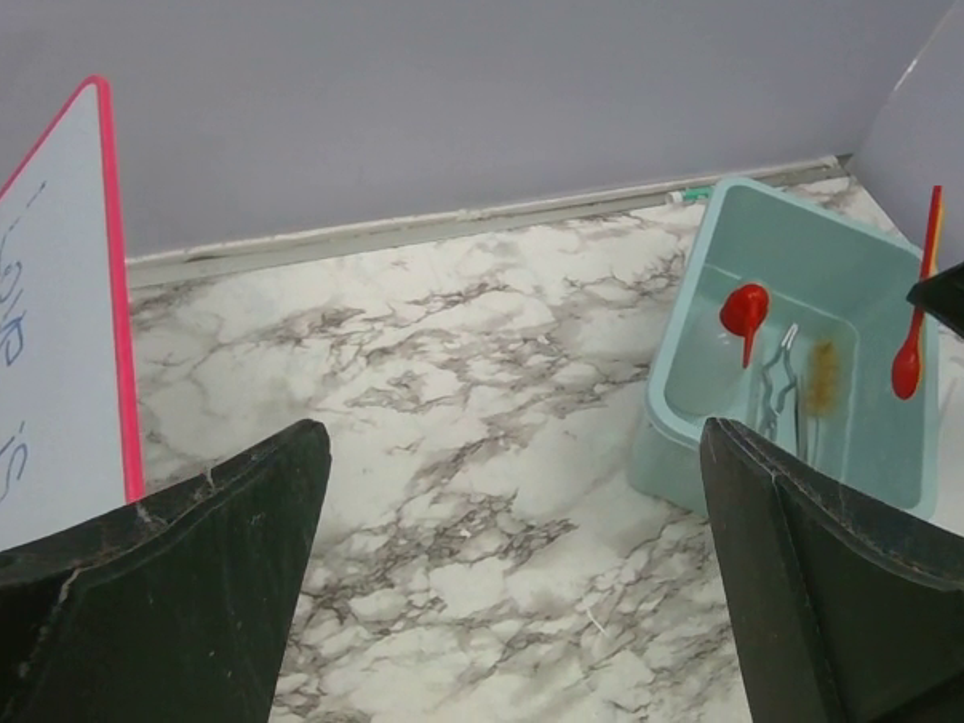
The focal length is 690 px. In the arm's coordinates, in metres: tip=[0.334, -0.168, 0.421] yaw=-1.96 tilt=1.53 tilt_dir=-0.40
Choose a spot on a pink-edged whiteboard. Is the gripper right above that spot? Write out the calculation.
Pink-edged whiteboard: at (13, 354)
Where the gripper would land: below the picture
Gap right in the picture: about -0.254 m
Gap up in the picture: about 0.161 m
Picture right, in the arm's axes = (cos(yaw), sin(yaw)) = (cos(-1.96), sin(-1.96)) = (-0.379, -0.925)
Picture up, in the arm's axes = (-sin(yaw), cos(yaw)) = (0.925, -0.379)
Move = gap right * picture right + gap up * picture up = -0.254 * (-0.379, -0.925) + 0.161 * (0.925, -0.379) = (0.245, 0.174) m
New position = tip + move = (0.334, -0.168) + (0.245, 0.174) = (0.579, 0.006) m
Distance to move = sqrt(0.245^2 + 0.174^2) = 0.301 m
Lined up (within 0.02 m)? 0.301 >= 0.02, so no
